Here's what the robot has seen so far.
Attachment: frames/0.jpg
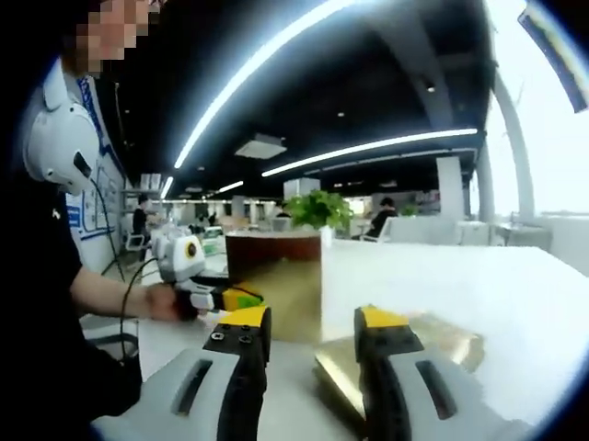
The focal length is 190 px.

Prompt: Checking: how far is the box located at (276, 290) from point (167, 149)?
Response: 5.02 meters.

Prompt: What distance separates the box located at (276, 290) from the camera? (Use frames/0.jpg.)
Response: 0.23 meters.

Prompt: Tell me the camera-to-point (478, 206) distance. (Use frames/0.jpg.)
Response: 3.69 meters.

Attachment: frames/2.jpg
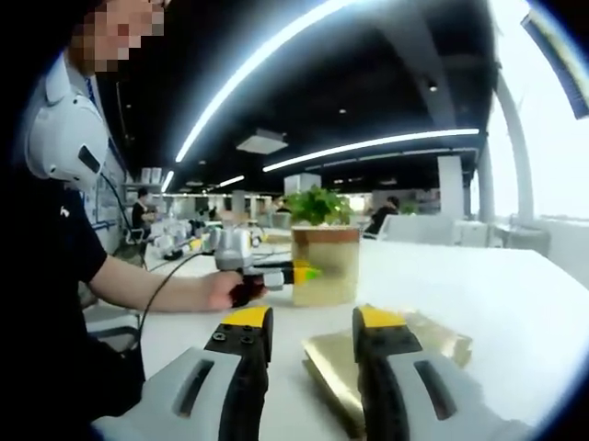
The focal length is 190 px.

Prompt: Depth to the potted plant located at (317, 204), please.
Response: 0.98 meters.

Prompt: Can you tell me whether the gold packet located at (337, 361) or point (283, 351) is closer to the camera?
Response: The gold packet located at (337, 361).

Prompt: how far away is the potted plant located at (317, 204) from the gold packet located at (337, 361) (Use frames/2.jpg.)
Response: 0.86 meters.

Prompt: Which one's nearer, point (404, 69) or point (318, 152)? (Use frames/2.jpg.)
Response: Point (404, 69).

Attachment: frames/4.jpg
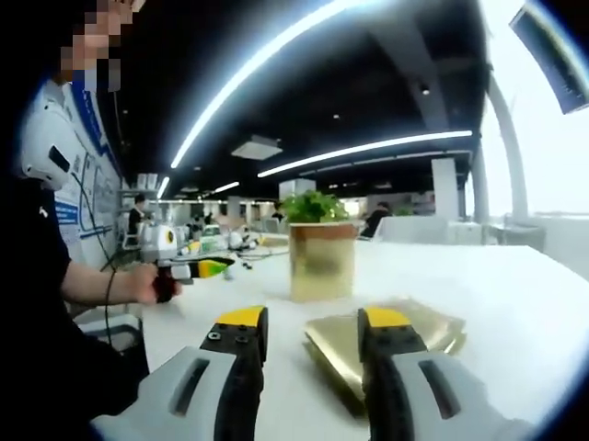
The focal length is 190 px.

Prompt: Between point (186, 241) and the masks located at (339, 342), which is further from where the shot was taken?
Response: Point (186, 241).

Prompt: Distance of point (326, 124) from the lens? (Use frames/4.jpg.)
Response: 3.42 meters.

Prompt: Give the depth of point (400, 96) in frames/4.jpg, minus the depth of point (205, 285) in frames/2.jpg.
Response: 2.14 meters.

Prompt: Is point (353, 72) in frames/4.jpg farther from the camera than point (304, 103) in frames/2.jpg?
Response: No.

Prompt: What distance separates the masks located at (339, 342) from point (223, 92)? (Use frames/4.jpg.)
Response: 2.66 meters.

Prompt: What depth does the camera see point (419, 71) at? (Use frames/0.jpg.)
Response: 1.78 meters.

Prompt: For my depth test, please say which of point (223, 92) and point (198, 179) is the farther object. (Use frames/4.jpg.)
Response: Point (198, 179).

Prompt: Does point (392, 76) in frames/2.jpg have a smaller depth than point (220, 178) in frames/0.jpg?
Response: Yes.

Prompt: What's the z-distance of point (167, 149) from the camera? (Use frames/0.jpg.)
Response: 3.50 meters.

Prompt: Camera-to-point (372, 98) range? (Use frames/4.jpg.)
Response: 2.59 meters.

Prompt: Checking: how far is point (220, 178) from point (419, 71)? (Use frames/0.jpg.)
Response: 5.53 meters.

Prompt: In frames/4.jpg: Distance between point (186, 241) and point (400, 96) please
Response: 3.37 meters.

